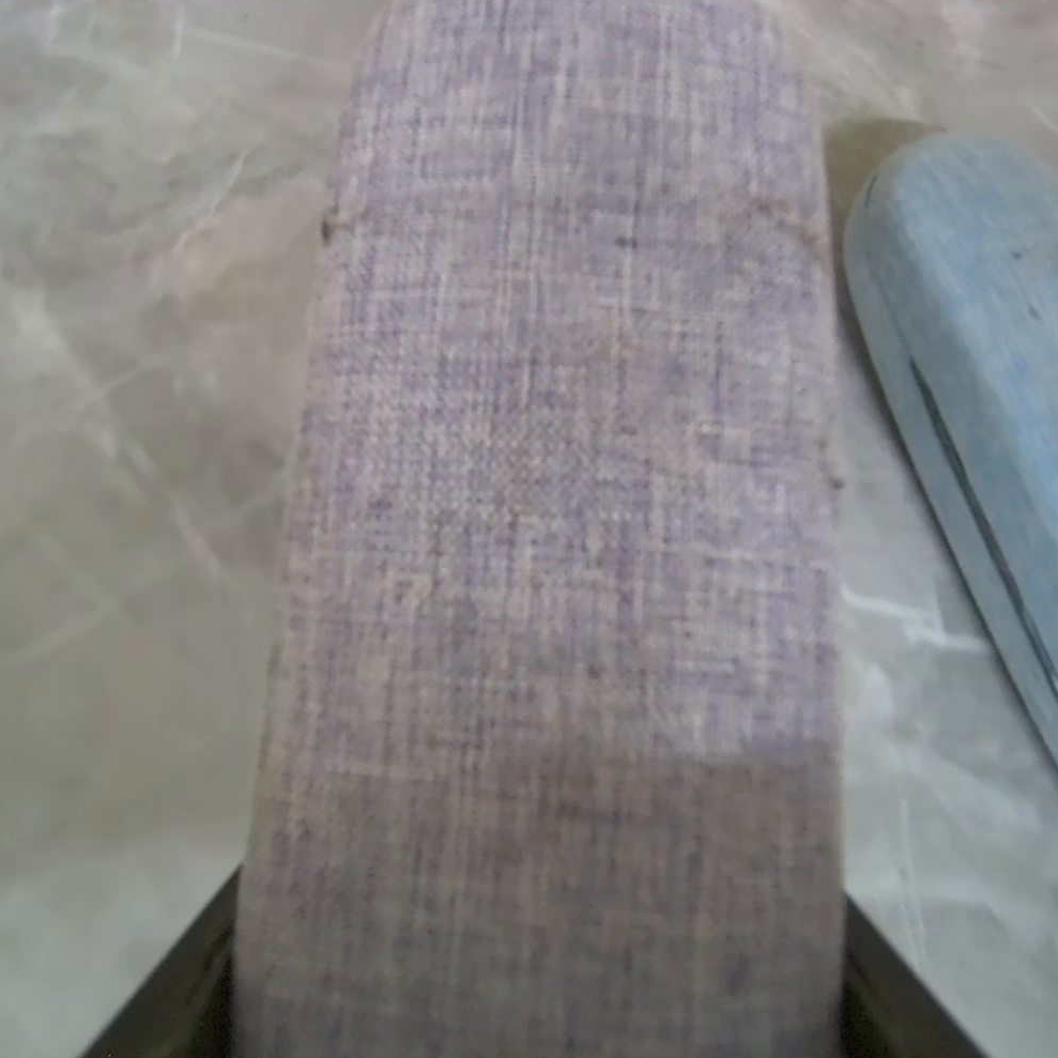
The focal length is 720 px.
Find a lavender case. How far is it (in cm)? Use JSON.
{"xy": [558, 509], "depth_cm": 7.1}
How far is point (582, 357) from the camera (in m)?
0.076
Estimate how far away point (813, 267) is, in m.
0.084
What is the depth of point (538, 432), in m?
0.074
